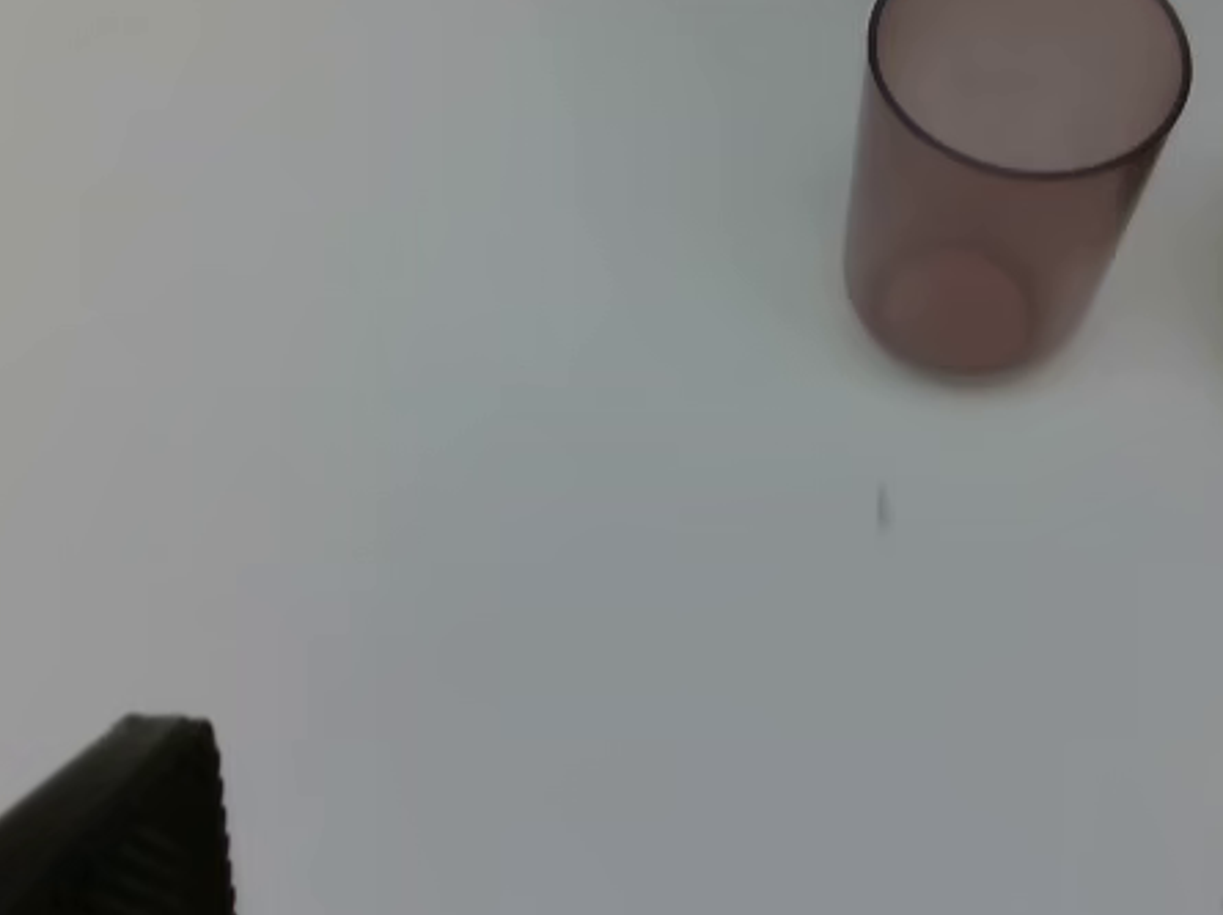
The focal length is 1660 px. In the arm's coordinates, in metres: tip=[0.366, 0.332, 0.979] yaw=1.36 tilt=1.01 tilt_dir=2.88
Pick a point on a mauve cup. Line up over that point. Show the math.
Mauve cup: at (1026, 83)
Spot straight below the gripper: below the picture
Error right in the picture ≈ 0.086 m
Error up in the picture ≈ 0.218 m
Picture right, in the arm's axes = (cos(yaw), sin(yaw)) = (cos(1.36), sin(1.36)) = (0.209, 0.978)
Picture up, in the arm's axes = (-sin(yaw), cos(yaw)) = (-0.978, 0.209)
Move = error right * picture right + error up * picture up = 0.086 * (0.209, 0.978) + 0.218 * (-0.978, 0.209) = (-0.195, 0.130) m
New position = tip + move = (0.366, 0.332) + (-0.195, 0.130) = (0.171, 0.462) m
Length of the move = sqrt((-0.195)^2 + 0.130^2) = 0.234 m
Lined up to begin with (within 0.02 m)? 0.234 >= 0.02, so no
